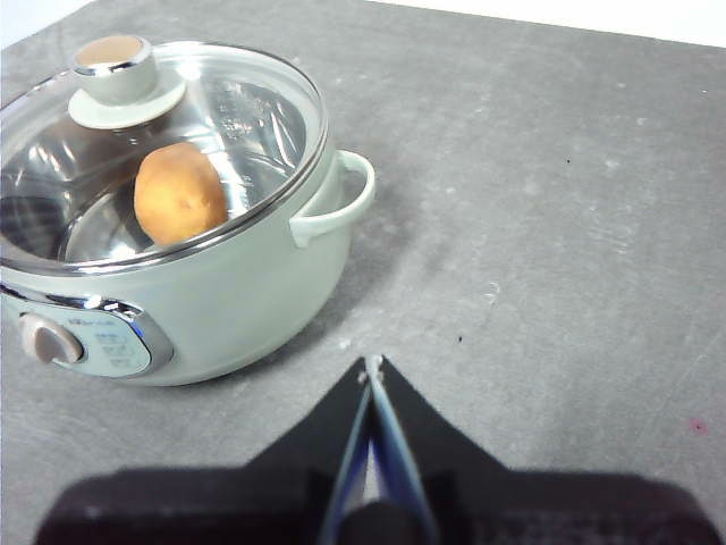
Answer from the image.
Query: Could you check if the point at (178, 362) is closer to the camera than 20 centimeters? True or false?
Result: False.
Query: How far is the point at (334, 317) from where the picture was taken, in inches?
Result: About 15.8 inches.
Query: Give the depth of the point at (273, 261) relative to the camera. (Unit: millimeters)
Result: About 305 millimeters.
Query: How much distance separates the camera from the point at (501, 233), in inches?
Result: About 17.6 inches.
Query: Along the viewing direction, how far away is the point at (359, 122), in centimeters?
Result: About 57.4 centimeters.
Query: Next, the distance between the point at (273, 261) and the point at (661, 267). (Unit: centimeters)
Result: About 30.8 centimeters.
